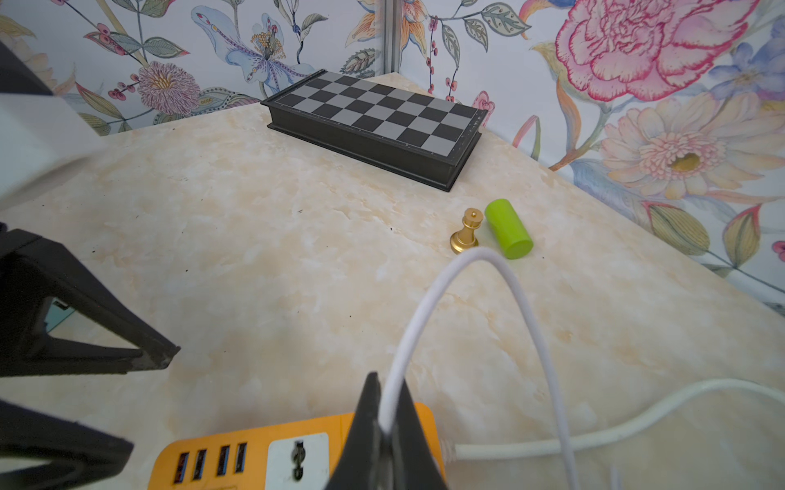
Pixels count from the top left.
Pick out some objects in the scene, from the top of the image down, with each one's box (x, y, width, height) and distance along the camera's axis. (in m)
black chessboard box: [261, 70, 226, 122], 0.366 m
green cylinder: [485, 199, 48, 60], 0.269 m
gold chess piece: [450, 208, 34, 46], 0.284 m
orange power strip: [148, 403, 298, 87], 0.151 m

